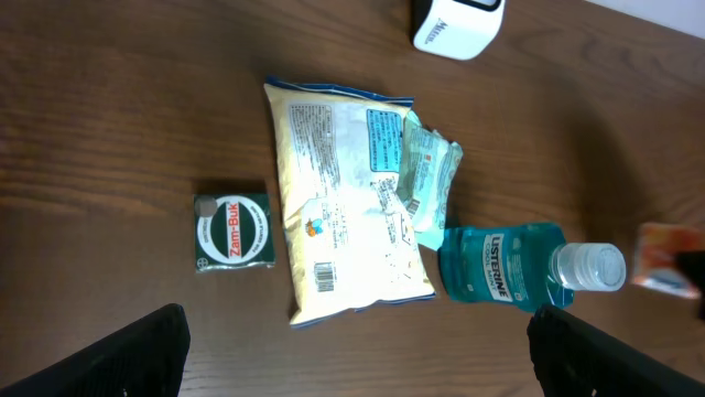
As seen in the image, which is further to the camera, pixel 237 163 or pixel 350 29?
pixel 350 29

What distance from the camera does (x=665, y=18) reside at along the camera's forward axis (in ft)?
1.966

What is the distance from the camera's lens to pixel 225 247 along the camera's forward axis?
28.6 centimetres

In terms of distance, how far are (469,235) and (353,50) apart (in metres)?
0.230

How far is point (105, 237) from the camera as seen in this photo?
28.0 cm

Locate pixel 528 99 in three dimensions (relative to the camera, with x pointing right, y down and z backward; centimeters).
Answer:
(22.7, -13.0, -46.8)

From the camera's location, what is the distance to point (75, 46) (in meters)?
0.295

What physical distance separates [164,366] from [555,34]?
1.988 ft

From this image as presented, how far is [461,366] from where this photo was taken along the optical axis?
372mm

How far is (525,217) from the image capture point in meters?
0.434

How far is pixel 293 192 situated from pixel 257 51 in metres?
0.151

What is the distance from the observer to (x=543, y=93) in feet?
1.577

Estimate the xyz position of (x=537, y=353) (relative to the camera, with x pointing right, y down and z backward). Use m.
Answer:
(0.047, 0.040, -0.093)

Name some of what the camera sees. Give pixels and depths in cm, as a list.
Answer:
- pale yellow foil bag (343,210): 30.6 cm
- small green square box (232,231): 29.1 cm
- teal mouthwash bottle (507,265): 29.3 cm

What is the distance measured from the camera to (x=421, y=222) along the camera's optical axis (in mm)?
354

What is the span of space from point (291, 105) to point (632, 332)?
1.701ft

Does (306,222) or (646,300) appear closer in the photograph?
(306,222)

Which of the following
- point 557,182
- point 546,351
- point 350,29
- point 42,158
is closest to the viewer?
point 546,351
